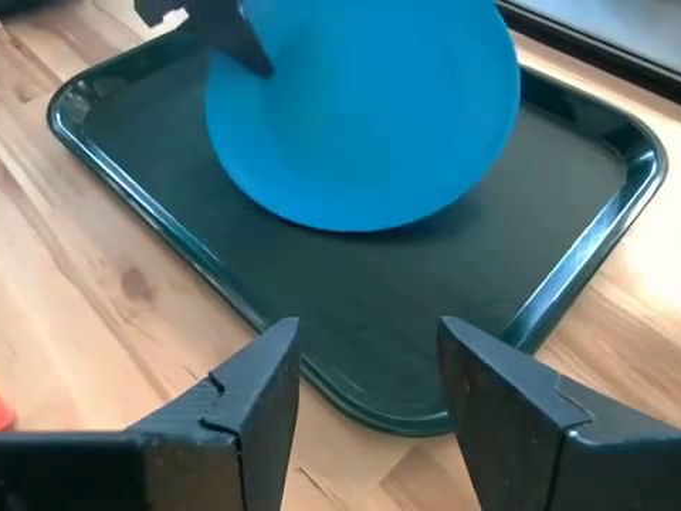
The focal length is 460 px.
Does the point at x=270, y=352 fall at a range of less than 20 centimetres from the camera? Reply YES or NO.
YES

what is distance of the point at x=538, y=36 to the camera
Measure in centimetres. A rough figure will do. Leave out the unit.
50

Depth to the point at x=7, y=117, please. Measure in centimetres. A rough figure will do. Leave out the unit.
43

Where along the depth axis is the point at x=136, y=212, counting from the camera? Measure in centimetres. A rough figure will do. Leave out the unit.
34

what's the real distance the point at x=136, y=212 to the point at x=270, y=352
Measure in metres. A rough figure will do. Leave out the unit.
0.30

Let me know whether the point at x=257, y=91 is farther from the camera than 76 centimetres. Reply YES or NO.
NO

